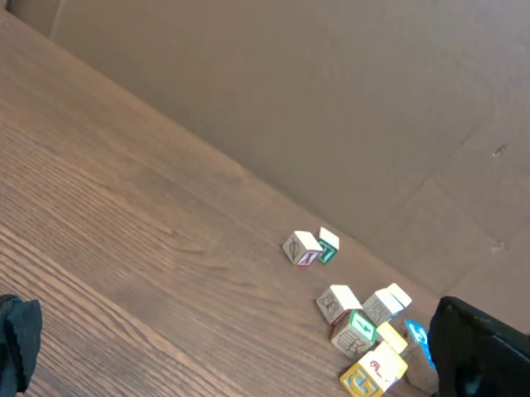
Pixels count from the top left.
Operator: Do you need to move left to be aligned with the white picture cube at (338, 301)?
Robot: no
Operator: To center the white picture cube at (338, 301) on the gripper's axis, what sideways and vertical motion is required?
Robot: right by 5 inches, down by 9 inches
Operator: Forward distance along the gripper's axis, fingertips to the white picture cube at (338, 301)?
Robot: approx. 10 inches
